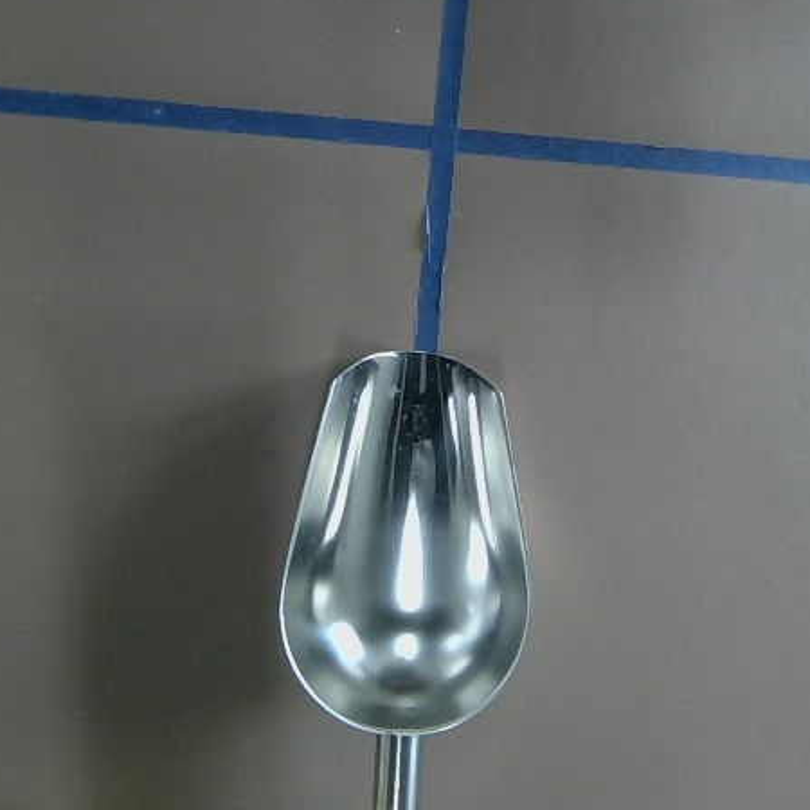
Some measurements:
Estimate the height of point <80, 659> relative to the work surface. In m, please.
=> 0.000 m
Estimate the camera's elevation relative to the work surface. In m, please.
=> 0.354 m
